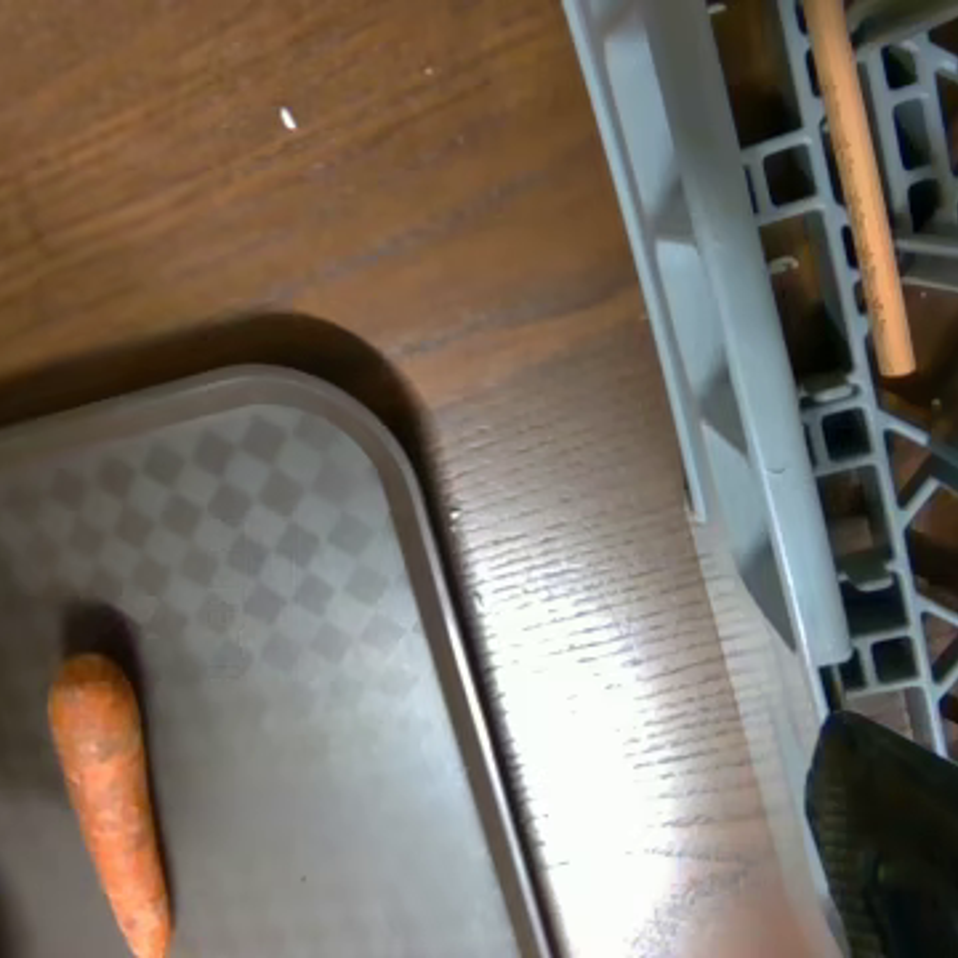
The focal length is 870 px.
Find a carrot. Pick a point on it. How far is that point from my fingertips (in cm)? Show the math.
Where the fingertips would meet: pixel (368, 792), depth ≈ 9.5 cm
Carrot: pixel (91, 701), depth ≈ 27.9 cm
Forward = object depth − fingertip depth = 27.9 − 9.5 = 18.4 cm
Right of the fingertips ≈ -9.0 cm
Down from the fingertips ≈ 3.8 cm
Total distance = √(forward² + right² + down²) = √(18.4² + (-9.0)² + 3.8²) = 20.8 cm
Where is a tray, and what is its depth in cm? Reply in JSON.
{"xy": [203, 506], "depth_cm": 27.8}
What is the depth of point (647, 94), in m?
0.156
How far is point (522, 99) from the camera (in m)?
0.228
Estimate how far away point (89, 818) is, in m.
0.296
